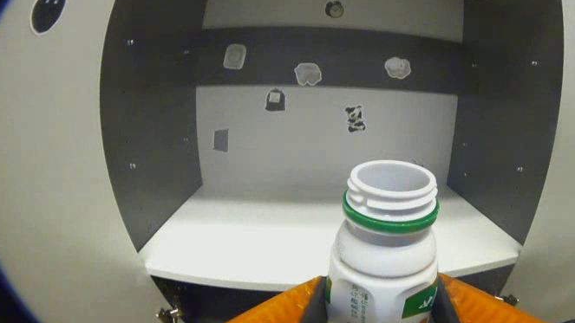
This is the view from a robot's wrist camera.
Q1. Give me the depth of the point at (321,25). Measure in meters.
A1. 0.435 meters.

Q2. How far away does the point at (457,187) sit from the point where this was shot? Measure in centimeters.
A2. 44.7 centimeters.

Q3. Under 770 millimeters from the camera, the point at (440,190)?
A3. Yes.

